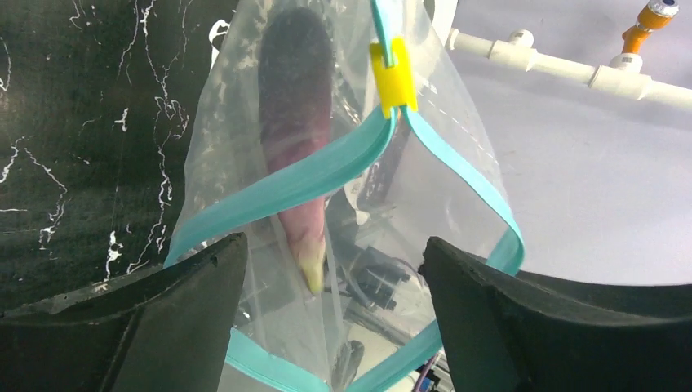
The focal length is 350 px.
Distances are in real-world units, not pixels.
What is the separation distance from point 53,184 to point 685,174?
0.84m

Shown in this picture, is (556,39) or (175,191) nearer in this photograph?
(175,191)

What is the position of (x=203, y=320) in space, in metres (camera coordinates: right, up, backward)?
(-0.040, -0.036, -0.104)

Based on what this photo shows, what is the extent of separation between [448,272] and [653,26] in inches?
24.27

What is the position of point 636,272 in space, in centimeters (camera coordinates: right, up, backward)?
(53.5, -13.1, -62.7)

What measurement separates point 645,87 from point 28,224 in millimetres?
686

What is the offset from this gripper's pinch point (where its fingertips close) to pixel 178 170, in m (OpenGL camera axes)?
(-0.132, 0.042, -0.144)

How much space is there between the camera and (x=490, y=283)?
0.294 feet

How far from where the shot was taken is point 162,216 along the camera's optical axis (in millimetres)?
300

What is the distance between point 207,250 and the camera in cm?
11.8

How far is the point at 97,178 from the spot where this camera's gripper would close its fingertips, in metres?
0.19

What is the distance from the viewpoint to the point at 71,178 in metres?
0.23

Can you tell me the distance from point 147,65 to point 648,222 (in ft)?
2.57

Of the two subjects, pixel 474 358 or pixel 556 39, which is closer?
pixel 474 358

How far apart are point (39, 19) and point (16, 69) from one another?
1.12 inches

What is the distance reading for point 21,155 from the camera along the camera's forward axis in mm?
198

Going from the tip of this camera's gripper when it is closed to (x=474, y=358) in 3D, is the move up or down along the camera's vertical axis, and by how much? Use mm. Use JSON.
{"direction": "down", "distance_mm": 26}

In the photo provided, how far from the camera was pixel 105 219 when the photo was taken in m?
0.26

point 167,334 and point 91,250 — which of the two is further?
point 91,250

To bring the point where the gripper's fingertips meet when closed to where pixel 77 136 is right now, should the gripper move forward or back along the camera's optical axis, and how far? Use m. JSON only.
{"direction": "forward", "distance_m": 0.069}

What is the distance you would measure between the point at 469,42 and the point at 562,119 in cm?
24.8

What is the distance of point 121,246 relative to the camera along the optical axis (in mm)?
278

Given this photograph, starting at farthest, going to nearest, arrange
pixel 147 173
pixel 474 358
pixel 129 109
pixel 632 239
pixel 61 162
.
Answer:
pixel 632 239 > pixel 147 173 > pixel 129 109 > pixel 61 162 > pixel 474 358

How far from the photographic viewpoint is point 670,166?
0.59 metres

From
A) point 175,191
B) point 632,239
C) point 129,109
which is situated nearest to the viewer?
point 129,109

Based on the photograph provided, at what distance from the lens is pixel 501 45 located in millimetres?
548

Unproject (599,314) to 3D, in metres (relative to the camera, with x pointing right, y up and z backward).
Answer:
(0.050, -0.022, -0.067)
